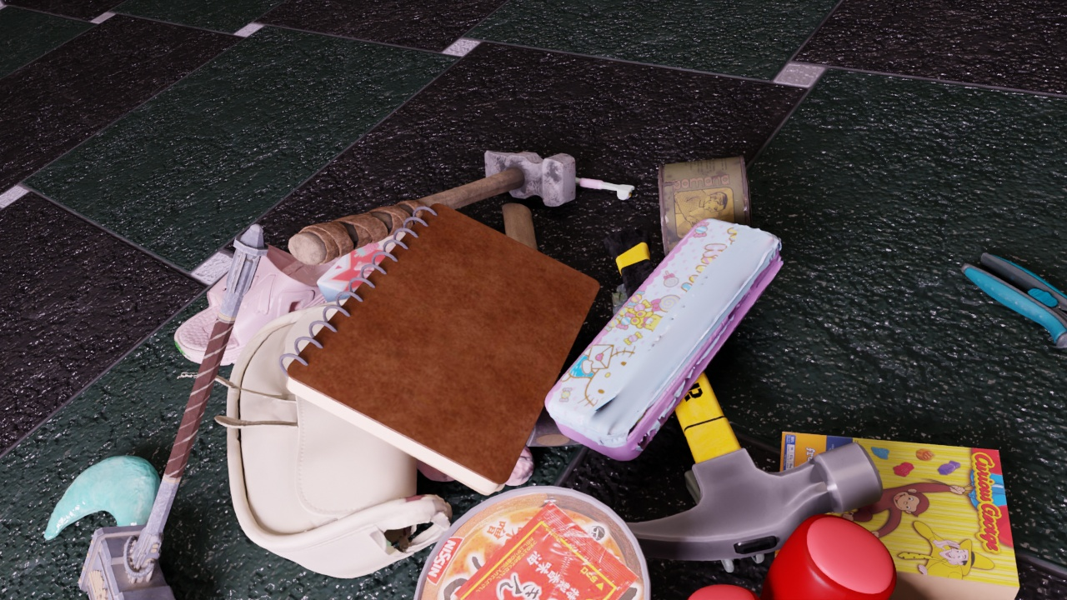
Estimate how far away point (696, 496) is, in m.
0.50
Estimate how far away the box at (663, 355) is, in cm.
54.6
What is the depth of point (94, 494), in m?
0.62
